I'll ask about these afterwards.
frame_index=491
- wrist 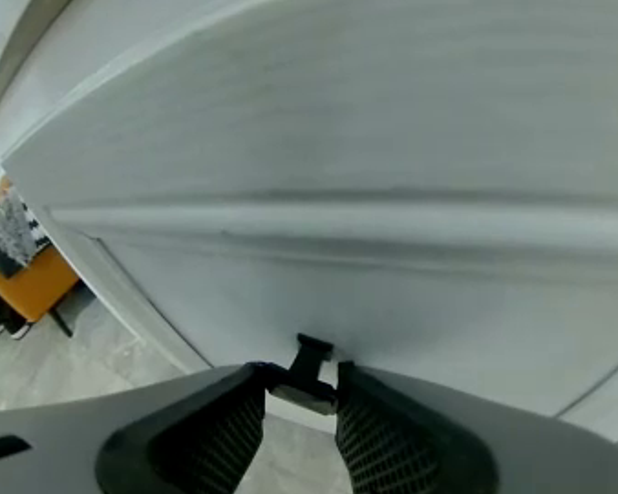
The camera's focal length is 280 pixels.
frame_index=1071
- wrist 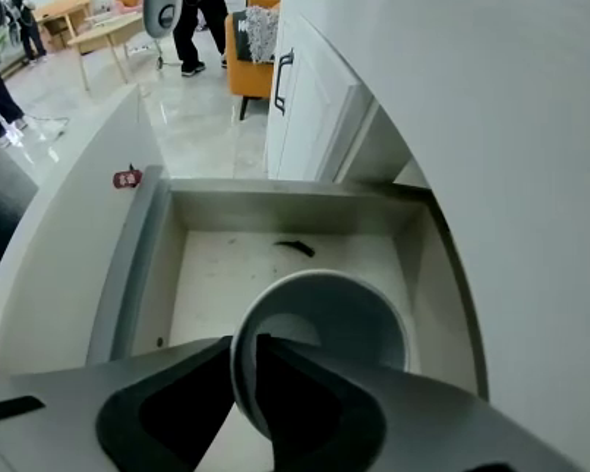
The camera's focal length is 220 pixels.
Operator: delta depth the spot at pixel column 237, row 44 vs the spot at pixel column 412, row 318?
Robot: Roughly 56.9 cm.
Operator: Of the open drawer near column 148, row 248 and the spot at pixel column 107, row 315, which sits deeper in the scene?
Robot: That would be the open drawer near column 148, row 248.
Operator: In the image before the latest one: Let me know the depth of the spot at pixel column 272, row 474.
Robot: About 47.4 cm from the camera.
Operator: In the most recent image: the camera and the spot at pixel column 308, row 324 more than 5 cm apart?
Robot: Yes.
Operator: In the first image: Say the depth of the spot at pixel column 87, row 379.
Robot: Maybe 71.3 cm.
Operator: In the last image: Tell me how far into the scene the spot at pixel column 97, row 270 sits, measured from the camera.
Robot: Roughly 8.0 cm from the viewpoint.
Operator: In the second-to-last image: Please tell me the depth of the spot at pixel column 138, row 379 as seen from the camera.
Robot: 69.8 cm or so.
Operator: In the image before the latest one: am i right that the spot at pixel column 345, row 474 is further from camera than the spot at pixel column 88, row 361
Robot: No.
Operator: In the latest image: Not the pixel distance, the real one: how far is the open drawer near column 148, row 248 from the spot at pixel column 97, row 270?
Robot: 3.5 cm or so.
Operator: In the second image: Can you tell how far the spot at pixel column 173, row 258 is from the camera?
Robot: 15.7 cm from the camera.
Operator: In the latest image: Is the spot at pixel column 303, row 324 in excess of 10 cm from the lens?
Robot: Yes.
